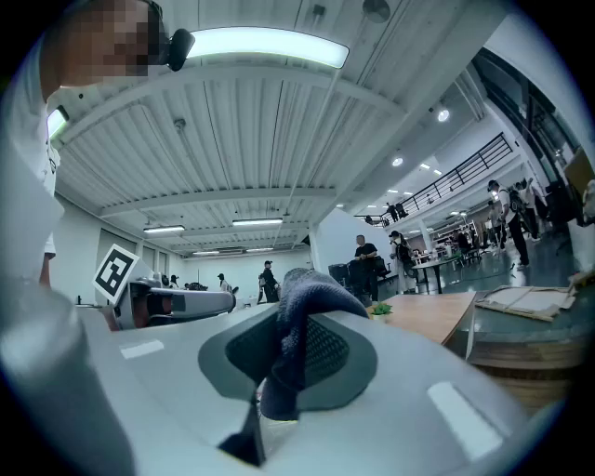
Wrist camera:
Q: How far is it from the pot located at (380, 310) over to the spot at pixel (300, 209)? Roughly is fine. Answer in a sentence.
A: The Euclidean distance from the pot located at (380, 310) to the spot at pixel (300, 209) measures 3.2 metres.
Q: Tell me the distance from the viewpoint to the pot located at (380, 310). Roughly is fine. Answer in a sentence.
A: Seen from the camera, the pot located at (380, 310) lies at a depth of 0.9 metres.
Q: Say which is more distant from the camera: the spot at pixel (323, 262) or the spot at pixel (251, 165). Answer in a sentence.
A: Of the spot at pixel (323, 262) and the spot at pixel (251, 165), the one farther from the camera is the spot at pixel (323, 262).
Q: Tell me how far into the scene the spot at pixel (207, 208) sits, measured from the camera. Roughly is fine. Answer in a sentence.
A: From where the picture was taken, the spot at pixel (207, 208) is about 3.0 metres away.
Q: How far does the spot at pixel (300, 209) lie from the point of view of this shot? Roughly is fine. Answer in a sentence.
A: The spot at pixel (300, 209) appears at a camera distance of 3.8 metres.
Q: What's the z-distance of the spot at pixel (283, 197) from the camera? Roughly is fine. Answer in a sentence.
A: The camera is separated from the spot at pixel (283, 197) by 2.7 metres.
